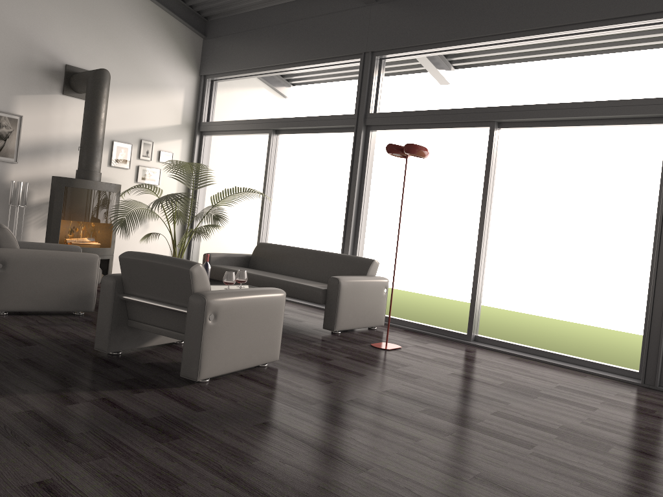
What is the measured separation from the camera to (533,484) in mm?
2492

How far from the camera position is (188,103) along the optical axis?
868 centimetres

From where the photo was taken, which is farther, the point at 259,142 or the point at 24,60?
the point at 259,142

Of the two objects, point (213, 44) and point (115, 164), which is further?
point (213, 44)

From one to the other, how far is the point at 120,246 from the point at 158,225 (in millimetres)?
653

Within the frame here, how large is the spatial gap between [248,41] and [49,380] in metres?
6.01

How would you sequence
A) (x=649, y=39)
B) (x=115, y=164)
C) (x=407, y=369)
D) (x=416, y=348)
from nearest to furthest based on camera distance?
1. (x=407, y=369)
2. (x=416, y=348)
3. (x=649, y=39)
4. (x=115, y=164)

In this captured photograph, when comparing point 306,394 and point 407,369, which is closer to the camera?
point 306,394

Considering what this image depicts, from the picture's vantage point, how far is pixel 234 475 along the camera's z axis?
2268 millimetres

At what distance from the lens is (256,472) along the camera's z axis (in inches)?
91.0

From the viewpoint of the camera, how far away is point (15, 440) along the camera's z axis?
2367 mm

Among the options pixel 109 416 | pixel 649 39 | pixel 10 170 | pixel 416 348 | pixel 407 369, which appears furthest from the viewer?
pixel 10 170

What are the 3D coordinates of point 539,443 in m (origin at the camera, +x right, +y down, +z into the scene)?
(1.09, 1.14, 3.02)

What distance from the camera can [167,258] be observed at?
3.56 m

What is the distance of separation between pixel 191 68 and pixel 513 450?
7.41 meters

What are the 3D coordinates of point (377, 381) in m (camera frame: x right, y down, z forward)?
(0.31, 1.05, 3.90)

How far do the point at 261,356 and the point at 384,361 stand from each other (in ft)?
3.69

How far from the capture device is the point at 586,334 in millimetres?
7159

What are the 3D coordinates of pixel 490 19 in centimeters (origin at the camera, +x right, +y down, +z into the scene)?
(158, -205, 570)

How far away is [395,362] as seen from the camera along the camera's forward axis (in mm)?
4535

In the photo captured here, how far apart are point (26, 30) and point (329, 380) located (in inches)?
230

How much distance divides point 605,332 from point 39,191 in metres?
7.50

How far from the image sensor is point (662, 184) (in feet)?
15.7
